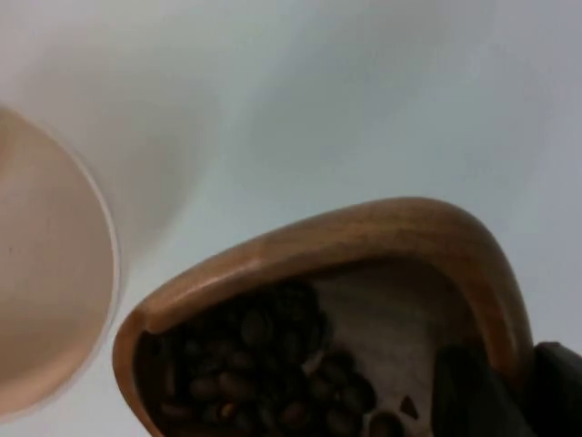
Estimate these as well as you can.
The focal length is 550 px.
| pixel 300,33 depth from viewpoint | 36.7 centimetres. |
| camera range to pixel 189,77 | 36.7 centimetres. |
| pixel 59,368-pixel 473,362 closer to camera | Pixel 473,362. |
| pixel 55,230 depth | 36.7 centimetres. |
